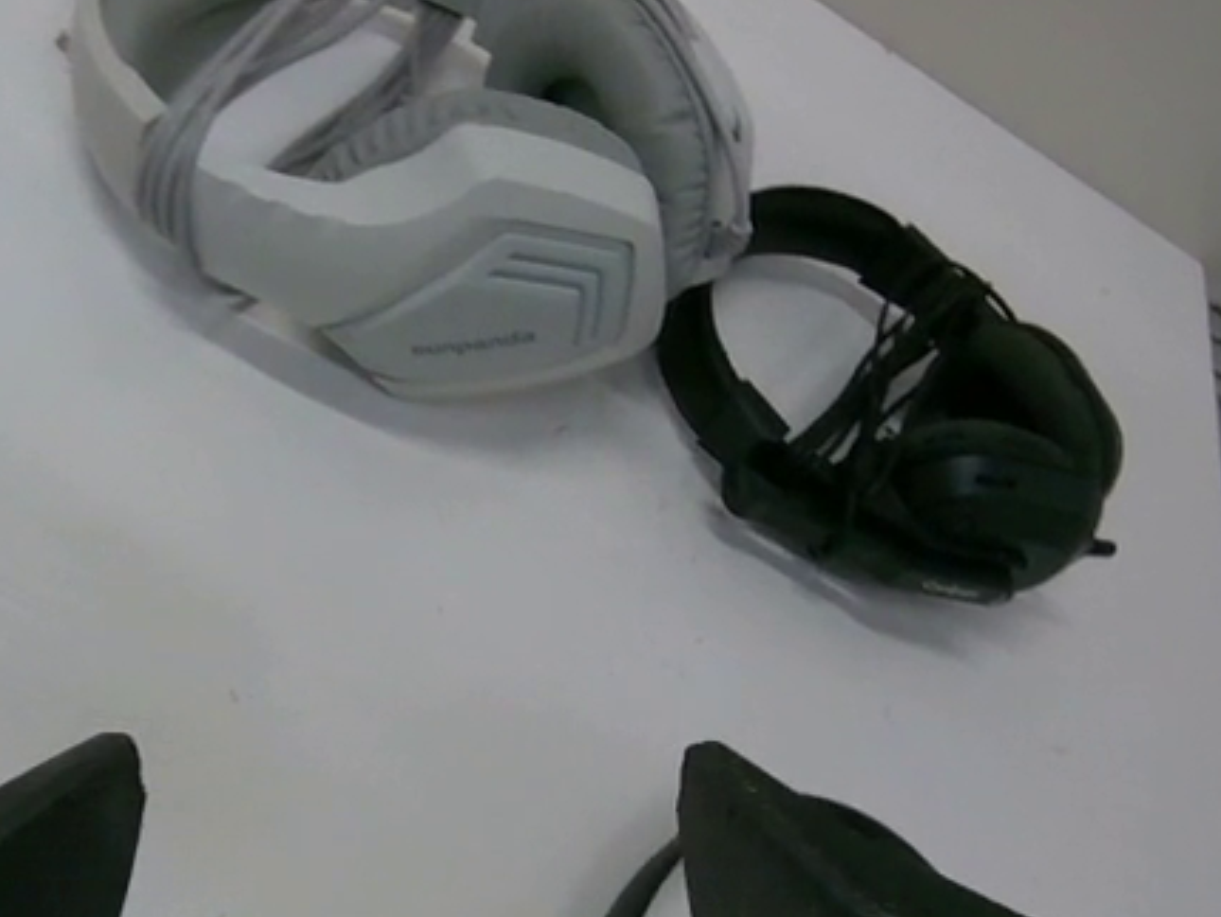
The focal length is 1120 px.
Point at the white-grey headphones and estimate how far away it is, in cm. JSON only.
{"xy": [484, 239], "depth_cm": 31.1}
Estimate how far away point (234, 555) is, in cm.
33.2
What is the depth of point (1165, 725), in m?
0.48
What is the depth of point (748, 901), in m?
0.11
